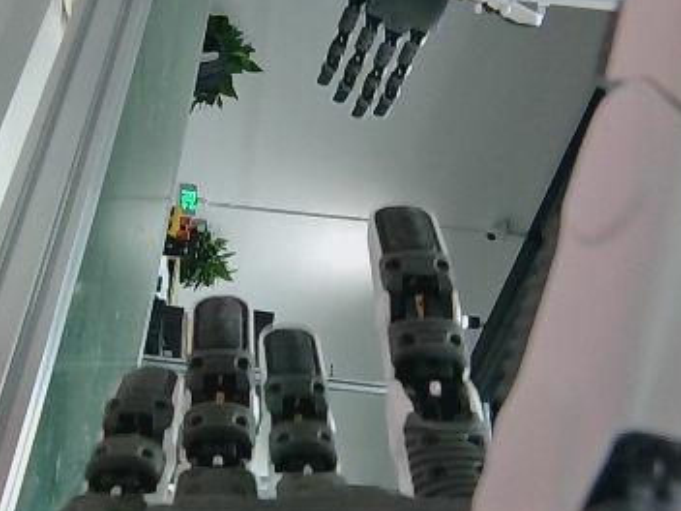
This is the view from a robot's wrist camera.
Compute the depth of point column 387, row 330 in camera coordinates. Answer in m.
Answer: about 0.210 metres
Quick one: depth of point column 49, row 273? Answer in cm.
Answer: about 44.1 centimetres
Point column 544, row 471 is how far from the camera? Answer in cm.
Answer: about 9.0 centimetres
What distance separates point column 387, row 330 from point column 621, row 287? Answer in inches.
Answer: about 4.8 inches
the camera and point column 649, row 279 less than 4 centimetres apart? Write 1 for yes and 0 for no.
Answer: 0
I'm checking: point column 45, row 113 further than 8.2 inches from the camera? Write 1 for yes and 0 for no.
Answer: 1
